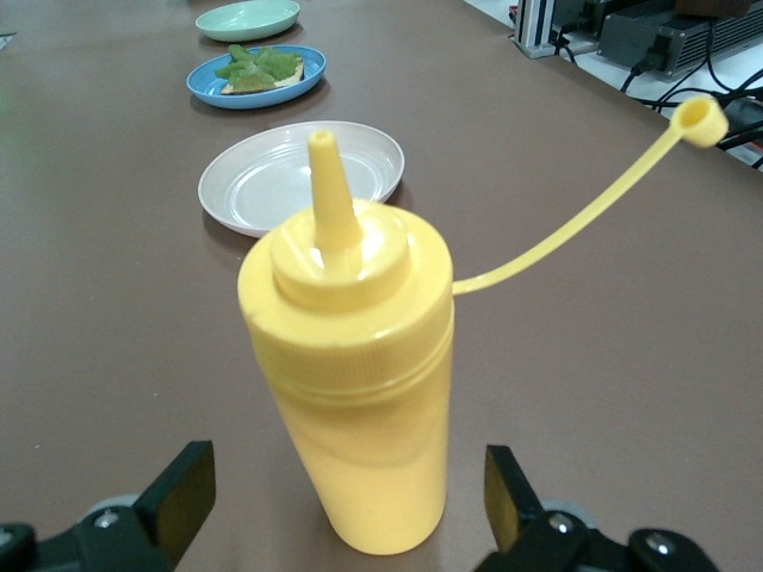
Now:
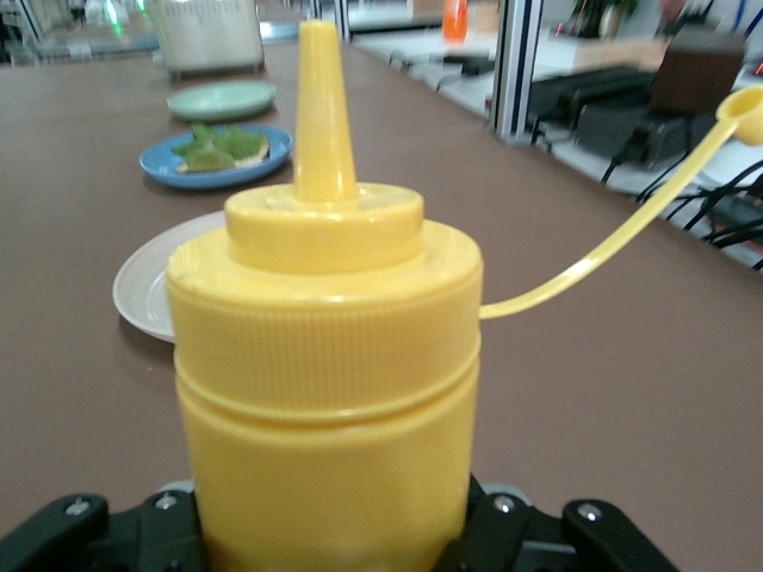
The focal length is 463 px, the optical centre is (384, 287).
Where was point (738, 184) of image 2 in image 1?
[748, 87]
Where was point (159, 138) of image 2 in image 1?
[195, 61]
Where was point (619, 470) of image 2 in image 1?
[614, 318]
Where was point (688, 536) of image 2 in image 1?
[660, 357]
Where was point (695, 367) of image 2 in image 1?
[684, 246]
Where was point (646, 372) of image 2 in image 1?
[643, 251]
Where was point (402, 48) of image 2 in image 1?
out of view
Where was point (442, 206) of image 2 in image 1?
[471, 119]
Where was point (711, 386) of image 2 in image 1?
[694, 260]
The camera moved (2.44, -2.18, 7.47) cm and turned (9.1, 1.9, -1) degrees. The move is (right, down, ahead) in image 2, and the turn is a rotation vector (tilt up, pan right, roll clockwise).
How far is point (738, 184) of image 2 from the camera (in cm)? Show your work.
Match in image 1: (748, 87)
Lens distortion: small
Without the rotation = (748, 87) rotated by (-9.1, -1.9, 1) degrees = (709, 179)
Shift in x = 709 − 738 = -29 px
Pixels from centre = 709 − 384 = 325 px
Depth = (focal length × move right − pixels from centre × move ahead) / shift = (463 × 2.44 − 325 × 7.47) / (-29) = (1129.72 − 2427.75) / (-29) = -1298.03 / (-29) = 44.8 cm
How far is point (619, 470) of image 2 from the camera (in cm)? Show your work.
Match in image 1: (614, 318)
Lens distortion: small
Without the rotation = (614, 318) rotated by (-9.1, -1.9, 1) degrees = (599, 396)
Shift in y = 396 − 470 = -74 px
Pixels from centre = 396 − 287 = 109 px
Depth = (focal length × move down − pixels from centre × move ahead) / shift = (463 × (-2.18) − 109 × 7.47) / (-74) = (-1009.34 − 814.23) / (-74) = -1823.57 / (-74) = 24.6 cm
